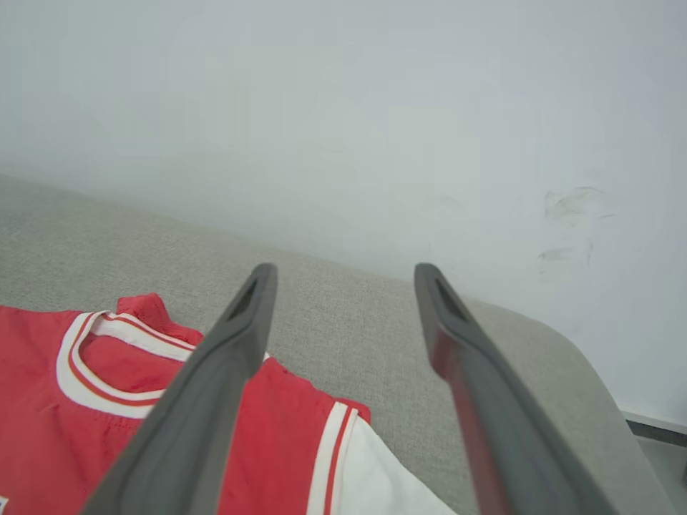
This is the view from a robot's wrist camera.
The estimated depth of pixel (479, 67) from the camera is 48.3 cm.
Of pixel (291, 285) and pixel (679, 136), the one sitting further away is pixel (679, 136).
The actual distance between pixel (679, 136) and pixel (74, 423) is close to 74.8 cm.
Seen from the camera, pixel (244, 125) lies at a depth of 57.1 cm.
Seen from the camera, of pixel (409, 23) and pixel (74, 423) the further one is pixel (409, 23).
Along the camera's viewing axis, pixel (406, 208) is 59.6 cm out.
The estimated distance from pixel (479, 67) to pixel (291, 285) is 40.0 cm.
